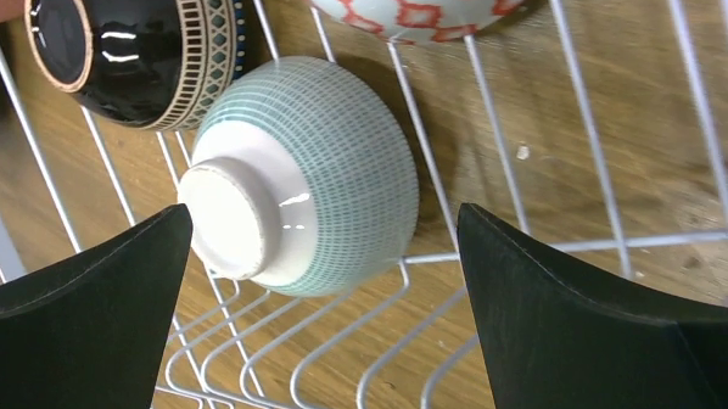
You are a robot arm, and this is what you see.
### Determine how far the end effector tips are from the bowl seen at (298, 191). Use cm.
Around 3.2 cm to the bowl seen at (298, 191).

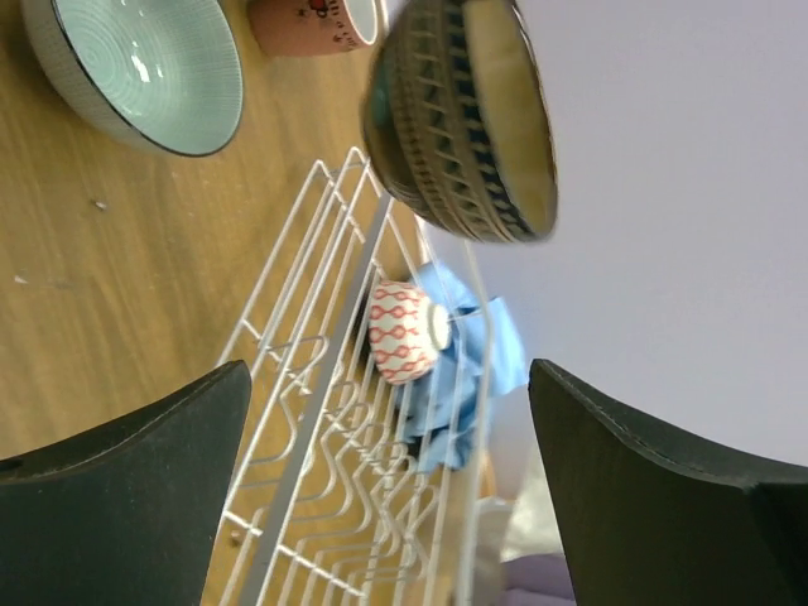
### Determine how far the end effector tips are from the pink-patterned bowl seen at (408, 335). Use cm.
Around 35.5 cm to the pink-patterned bowl seen at (408, 335).

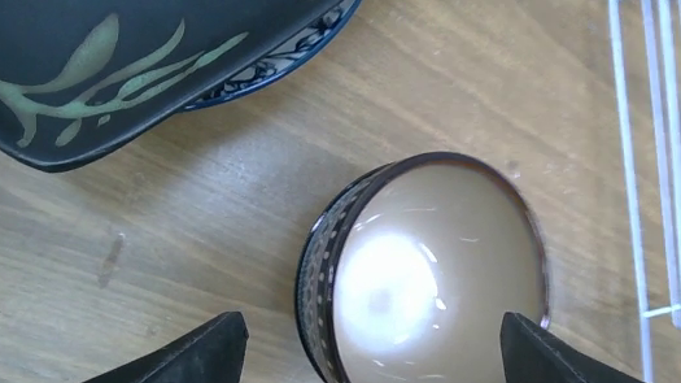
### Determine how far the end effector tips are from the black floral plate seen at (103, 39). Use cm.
Around 12.9 cm to the black floral plate seen at (103, 39).

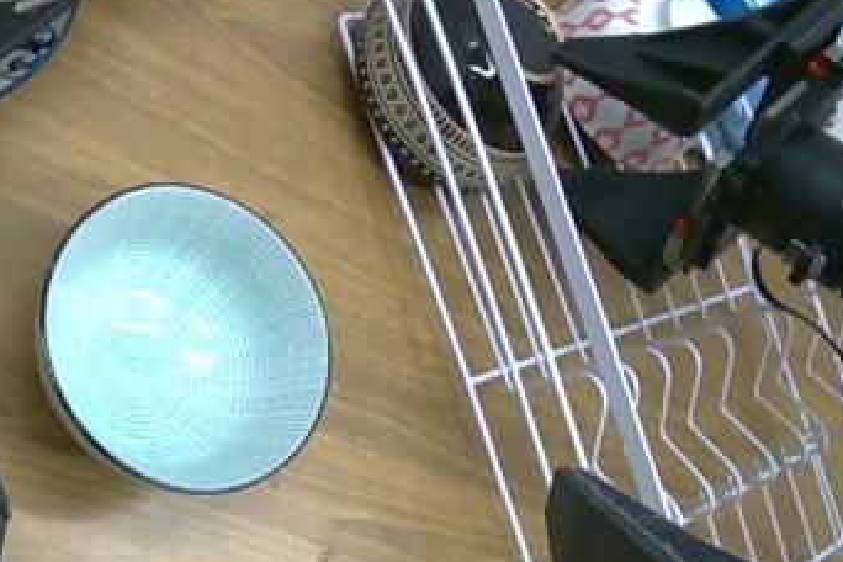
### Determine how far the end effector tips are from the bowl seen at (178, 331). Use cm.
Around 24.2 cm to the bowl seen at (178, 331).

